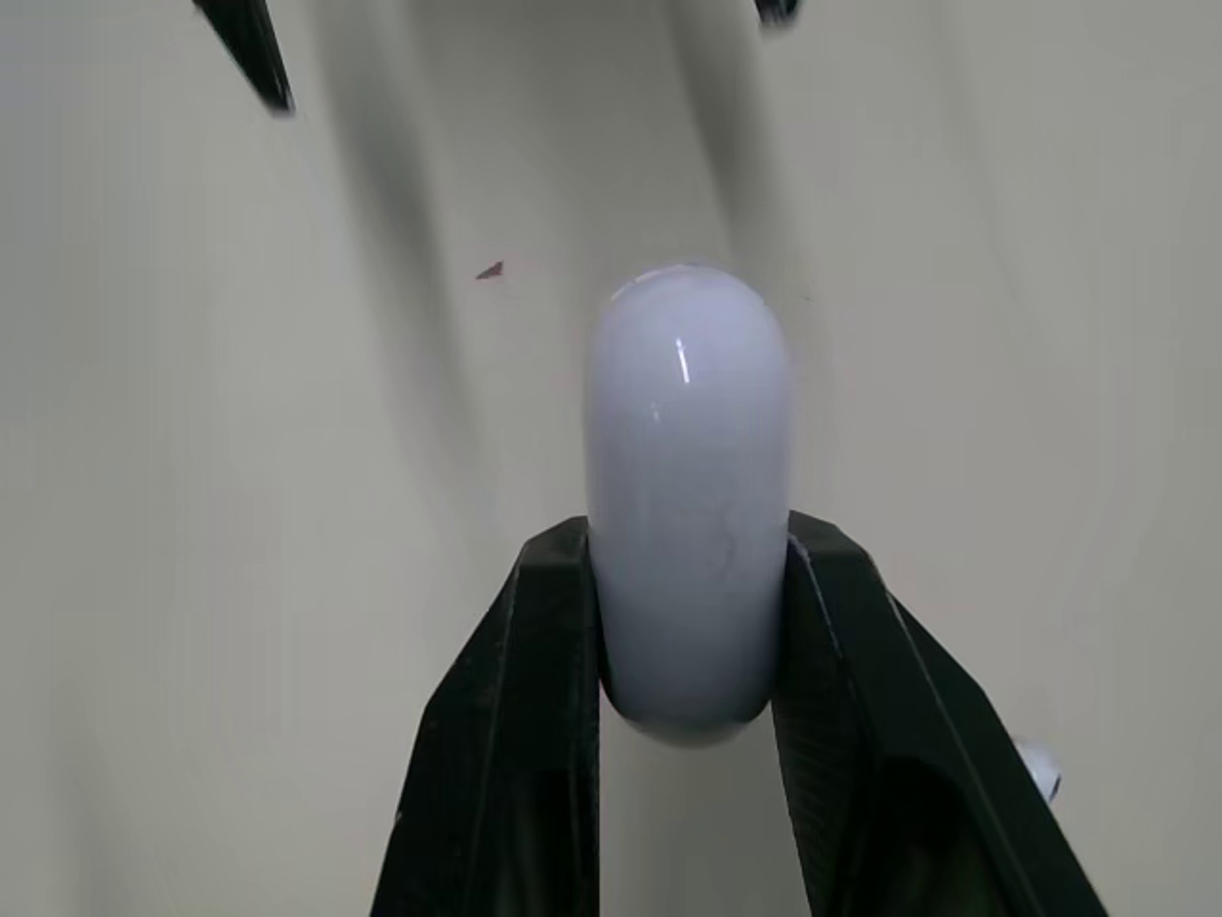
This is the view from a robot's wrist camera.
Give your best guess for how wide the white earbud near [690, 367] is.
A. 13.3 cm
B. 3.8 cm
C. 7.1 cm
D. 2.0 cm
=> D
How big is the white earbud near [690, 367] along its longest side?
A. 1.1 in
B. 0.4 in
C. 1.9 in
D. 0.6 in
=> C
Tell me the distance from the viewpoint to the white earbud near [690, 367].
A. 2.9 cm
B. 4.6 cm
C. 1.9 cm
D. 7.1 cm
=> D
